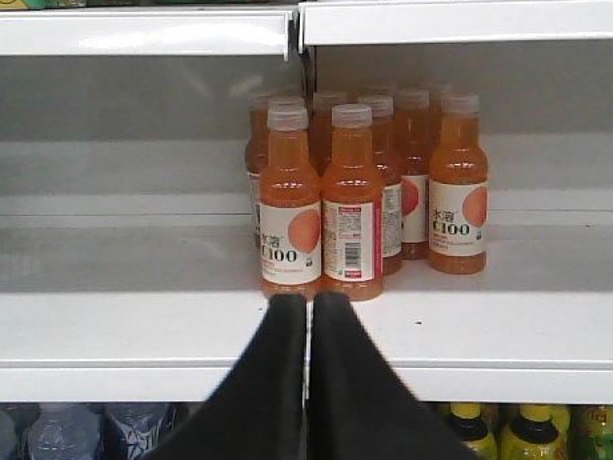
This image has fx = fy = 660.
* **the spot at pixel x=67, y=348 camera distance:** 0.608 m.
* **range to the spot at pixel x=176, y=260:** 0.791 m.
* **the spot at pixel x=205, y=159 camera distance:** 0.874 m.
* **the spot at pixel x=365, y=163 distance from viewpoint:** 0.644 m.
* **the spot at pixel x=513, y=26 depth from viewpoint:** 0.458 m.
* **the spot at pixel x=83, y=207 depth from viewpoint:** 0.898 m.
